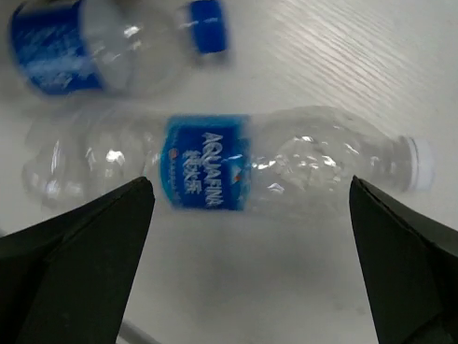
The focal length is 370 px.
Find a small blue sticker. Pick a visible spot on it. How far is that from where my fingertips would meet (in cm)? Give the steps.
Where the fingertips would meet: at (250, 185), depth ~ 14.9 cm
Small blue sticker: at (206, 160), depth ~ 18.9 cm
Forward = object depth - fingertip depth = 18.9 - 14.9 = 4.0 cm
Right of the fingertips ~ -2.4 cm
Down from the fingertips ~ -0.9 cm
Total distance = sqrt(forward**2 + right**2 + down**2) = sqrt(4.0**2 + (-2.4)**2 + (-0.9)**2) = 4.8 cm
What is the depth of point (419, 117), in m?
0.24
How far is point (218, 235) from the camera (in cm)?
25.5
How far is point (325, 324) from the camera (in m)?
0.26
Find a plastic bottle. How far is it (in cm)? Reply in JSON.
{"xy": [63, 46], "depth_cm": 19.1}
